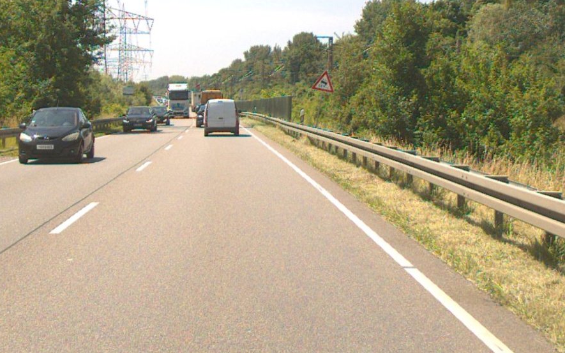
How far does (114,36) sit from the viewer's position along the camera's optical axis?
6162cm

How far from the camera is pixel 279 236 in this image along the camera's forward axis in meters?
11.7

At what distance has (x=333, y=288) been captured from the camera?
28.4 feet

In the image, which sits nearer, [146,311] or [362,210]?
[146,311]

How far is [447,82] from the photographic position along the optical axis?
40252mm

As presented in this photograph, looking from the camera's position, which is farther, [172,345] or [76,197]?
[76,197]

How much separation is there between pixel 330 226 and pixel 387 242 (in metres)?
1.58

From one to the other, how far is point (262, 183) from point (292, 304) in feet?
38.4

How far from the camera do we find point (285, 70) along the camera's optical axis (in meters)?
36.9

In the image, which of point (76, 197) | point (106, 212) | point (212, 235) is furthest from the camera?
point (76, 197)

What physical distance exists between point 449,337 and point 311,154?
74.2 feet

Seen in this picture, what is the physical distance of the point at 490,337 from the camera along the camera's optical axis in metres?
6.85

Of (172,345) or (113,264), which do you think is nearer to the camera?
(172,345)

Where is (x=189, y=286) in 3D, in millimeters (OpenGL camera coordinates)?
(-773, -874, -8636)

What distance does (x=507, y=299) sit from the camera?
814 cm

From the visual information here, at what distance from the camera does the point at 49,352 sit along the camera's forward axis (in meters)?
6.31

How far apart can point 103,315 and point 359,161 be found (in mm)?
17214

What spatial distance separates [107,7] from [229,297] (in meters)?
52.0

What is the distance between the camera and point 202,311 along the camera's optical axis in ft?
24.8

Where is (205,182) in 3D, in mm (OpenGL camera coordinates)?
(-1461, -119, -19696)

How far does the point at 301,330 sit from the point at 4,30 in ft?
190

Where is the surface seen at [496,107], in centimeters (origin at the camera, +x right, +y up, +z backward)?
(768, 236, -3728)

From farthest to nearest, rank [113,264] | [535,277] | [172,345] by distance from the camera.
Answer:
[113,264] → [535,277] → [172,345]
